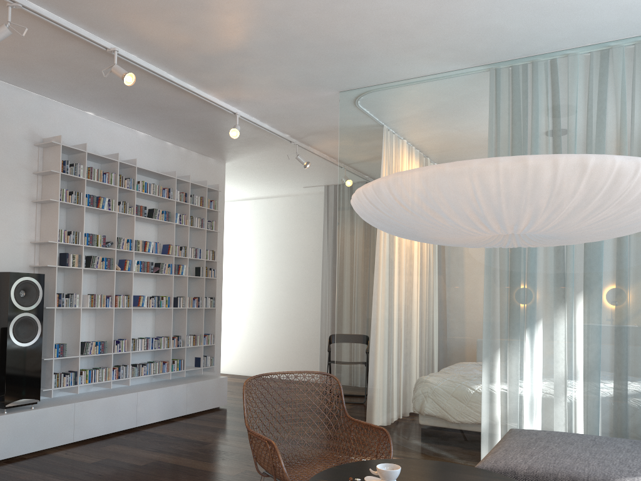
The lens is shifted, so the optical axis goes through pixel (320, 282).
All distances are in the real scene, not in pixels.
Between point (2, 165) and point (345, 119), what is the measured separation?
264 cm

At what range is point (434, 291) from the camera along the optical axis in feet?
12.7

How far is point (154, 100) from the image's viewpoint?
4.55 m

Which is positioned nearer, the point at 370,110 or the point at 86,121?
the point at 370,110

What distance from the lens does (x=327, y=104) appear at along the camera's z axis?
4583 mm

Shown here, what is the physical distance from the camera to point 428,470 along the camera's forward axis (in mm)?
2265

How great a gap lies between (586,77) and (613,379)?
1869 mm

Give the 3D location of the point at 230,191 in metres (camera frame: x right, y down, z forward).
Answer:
(-1.35, -1.35, 8.29)

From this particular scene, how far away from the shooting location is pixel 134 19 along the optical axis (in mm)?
3249

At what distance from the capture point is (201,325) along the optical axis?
5.90m

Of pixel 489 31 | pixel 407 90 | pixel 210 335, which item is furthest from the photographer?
pixel 210 335

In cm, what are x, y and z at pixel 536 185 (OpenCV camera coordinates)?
(72, -32, 186)

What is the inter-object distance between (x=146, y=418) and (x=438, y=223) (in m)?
3.75

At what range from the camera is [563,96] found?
3.52 meters

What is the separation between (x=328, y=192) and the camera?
25.1 feet

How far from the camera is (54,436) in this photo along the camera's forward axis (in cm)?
420

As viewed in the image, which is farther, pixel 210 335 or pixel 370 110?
pixel 210 335

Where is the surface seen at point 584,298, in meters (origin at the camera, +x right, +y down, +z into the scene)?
(1.63, 0.10, 3.41)

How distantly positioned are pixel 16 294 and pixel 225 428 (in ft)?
6.87

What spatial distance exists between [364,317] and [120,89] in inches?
102

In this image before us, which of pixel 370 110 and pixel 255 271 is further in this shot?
pixel 255 271

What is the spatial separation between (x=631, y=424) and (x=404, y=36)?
270 cm

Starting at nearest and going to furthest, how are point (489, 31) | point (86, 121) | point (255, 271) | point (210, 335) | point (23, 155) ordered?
1. point (489, 31)
2. point (23, 155)
3. point (86, 121)
4. point (210, 335)
5. point (255, 271)
